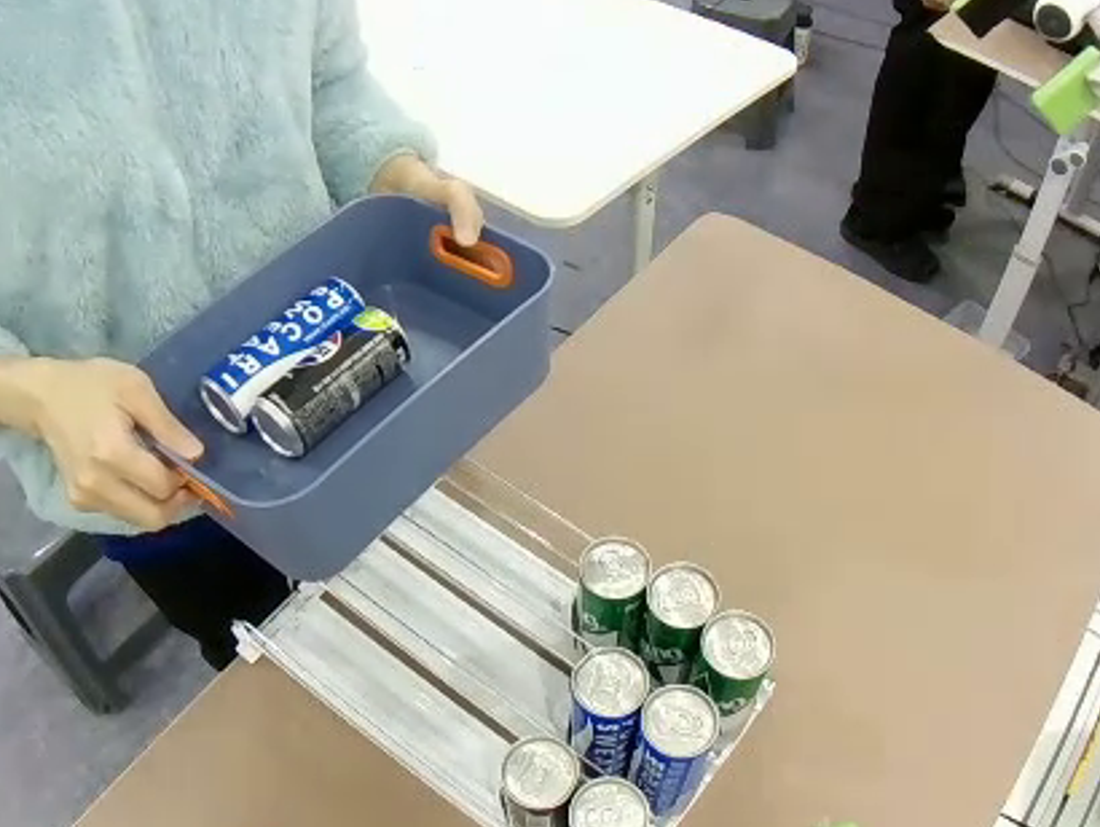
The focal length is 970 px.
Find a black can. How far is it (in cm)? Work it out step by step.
Position in the image: (307, 406)
Opposite edges: (267, 439), (397, 327)
Size in the image = sqrt((397 - 267)**2 + (439 - 327)**2) = 172 px
True size ~ 12.1 cm
Depth = focal length * true size / size in the image = 970 * 12.1 / 172 = 68.2 cm
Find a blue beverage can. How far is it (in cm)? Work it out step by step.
Position in the image: (610, 683)
Opposite edges: (573, 711), (640, 714)
Size in the image = sqrt((640 - 573)**2 + (714 - 711)**2) = 67 px
True size ~ 4.4 cm
Depth = focal length * true size / size in the image = 970 * 4.4 / 67 = 63.7 cm
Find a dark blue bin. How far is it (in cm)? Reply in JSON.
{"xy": [307, 514], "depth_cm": 56.1}
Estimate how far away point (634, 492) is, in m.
0.889
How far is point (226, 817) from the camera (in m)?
0.725
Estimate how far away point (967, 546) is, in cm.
85.7
